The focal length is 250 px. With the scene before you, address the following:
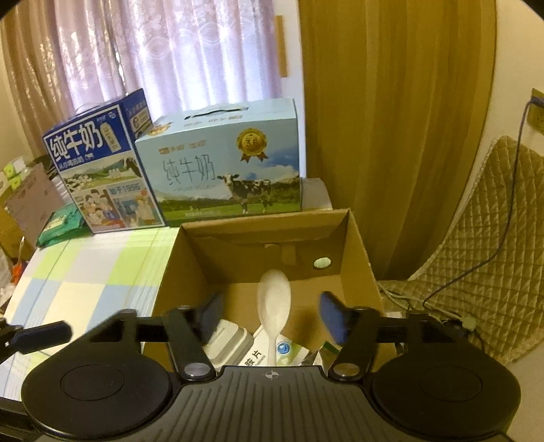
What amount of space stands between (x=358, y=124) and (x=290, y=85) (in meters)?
0.29

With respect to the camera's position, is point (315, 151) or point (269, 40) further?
point (269, 40)

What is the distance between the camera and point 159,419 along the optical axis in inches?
1.50

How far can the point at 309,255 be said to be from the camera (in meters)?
0.35

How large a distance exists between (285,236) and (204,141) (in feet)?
0.66

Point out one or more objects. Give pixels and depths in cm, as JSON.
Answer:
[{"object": "medicine packet", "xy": [287, 352], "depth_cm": 28.3}, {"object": "white charger", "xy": [225, 339], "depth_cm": 27.8}, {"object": "cardboard box", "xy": [360, 251], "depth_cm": 25.9}]

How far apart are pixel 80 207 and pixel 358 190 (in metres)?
0.68

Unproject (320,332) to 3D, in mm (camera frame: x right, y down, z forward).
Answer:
(67, 132, 325)

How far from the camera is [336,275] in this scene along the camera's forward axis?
0.38 metres

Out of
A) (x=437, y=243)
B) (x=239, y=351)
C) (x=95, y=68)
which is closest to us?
(x=239, y=351)

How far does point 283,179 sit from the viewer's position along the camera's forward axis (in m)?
0.42

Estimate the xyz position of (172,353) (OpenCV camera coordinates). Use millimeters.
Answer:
(-28, 34, 63)

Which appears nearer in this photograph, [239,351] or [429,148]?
[239,351]

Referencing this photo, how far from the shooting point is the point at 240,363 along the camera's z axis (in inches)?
10.92

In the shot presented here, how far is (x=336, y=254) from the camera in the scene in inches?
13.76

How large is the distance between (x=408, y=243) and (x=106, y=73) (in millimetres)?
1650

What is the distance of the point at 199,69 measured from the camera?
1.05 meters

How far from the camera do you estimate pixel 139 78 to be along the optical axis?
105.2 cm
